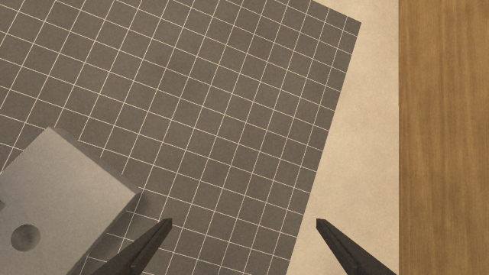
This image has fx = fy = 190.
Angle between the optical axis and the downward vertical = 9°
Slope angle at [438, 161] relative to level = 90°
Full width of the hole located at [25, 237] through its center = 2 cm
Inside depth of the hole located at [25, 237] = 1 cm
